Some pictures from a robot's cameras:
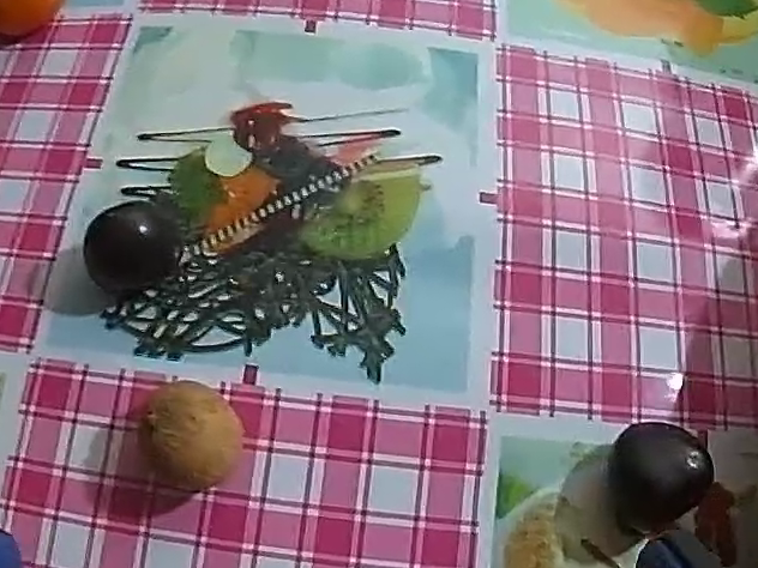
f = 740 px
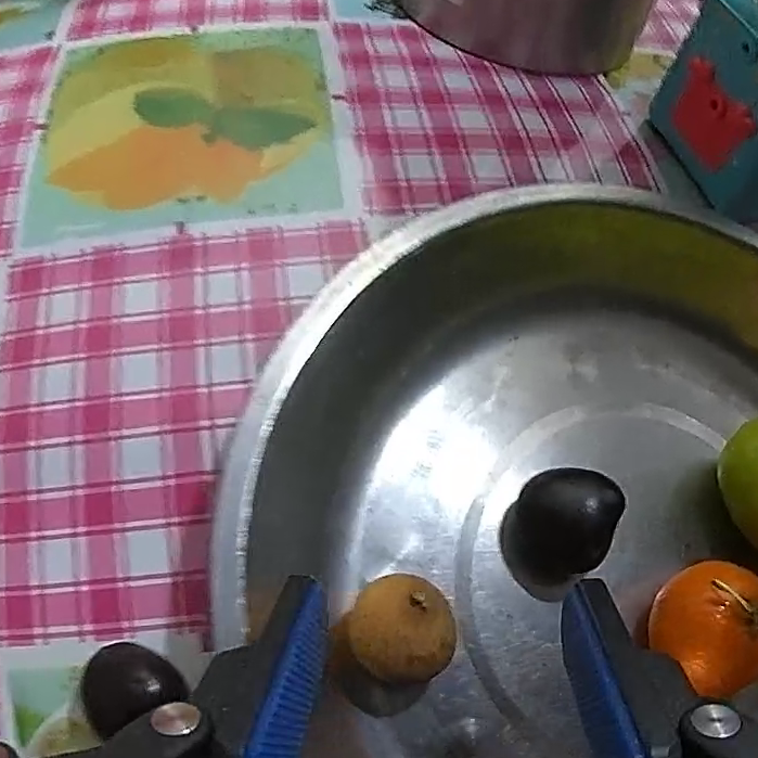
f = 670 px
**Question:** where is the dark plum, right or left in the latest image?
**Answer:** right

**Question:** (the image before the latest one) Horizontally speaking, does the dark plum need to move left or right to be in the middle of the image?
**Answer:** right

